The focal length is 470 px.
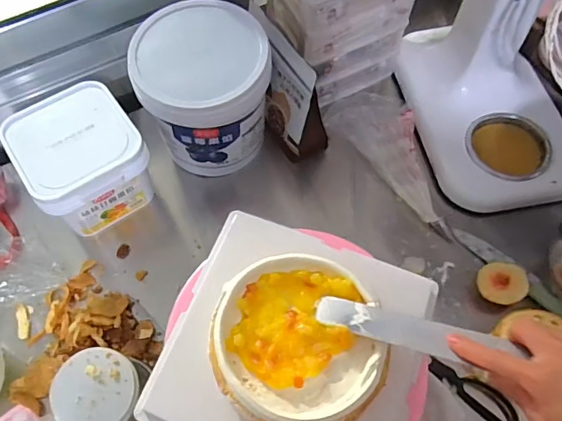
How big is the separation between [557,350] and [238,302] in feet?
0.936

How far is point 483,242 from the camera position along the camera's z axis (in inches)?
28.73

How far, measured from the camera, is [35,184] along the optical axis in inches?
23.93

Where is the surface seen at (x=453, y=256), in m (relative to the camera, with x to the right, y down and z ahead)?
(0.262, 0.070, 0.725)

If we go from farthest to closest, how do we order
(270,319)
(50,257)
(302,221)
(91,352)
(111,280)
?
(302,221) > (111,280) > (50,257) > (91,352) > (270,319)

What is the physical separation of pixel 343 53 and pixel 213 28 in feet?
0.713

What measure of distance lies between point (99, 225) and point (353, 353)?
0.447 meters

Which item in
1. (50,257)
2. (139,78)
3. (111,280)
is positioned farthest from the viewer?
(111,280)

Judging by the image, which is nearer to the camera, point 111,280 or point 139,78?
point 139,78

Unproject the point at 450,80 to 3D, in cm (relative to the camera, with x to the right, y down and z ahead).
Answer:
(27.0, -20.8, 76.3)

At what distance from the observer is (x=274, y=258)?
20.19 inches

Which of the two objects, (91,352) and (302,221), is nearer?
(91,352)

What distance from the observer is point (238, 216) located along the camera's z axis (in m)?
0.596

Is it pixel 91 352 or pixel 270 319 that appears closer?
pixel 270 319

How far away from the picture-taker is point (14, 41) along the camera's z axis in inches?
29.36

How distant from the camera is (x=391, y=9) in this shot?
73.0 centimetres

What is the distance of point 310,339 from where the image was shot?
0.477 meters

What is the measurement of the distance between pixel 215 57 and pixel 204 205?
29.3 centimetres

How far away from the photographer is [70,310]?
2.175ft

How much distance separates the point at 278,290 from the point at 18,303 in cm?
41.0

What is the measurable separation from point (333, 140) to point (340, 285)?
36.5 centimetres

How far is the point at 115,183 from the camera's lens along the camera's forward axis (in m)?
0.654

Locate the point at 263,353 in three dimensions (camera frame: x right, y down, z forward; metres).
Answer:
(-0.019, 0.147, 0.477)
